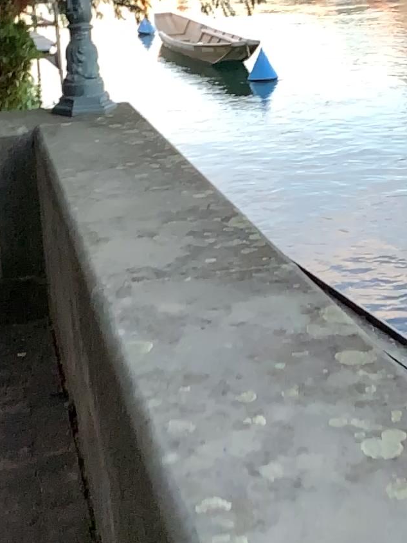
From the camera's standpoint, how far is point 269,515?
4.18ft

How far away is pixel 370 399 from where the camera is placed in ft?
5.08

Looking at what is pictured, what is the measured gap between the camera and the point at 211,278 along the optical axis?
2.12 metres

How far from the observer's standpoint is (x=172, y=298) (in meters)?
2.02

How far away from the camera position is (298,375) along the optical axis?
1.64 m

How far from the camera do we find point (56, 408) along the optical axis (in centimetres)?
327

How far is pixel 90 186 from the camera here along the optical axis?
2.89 meters

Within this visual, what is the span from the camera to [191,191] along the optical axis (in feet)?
9.21

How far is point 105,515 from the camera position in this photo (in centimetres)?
185
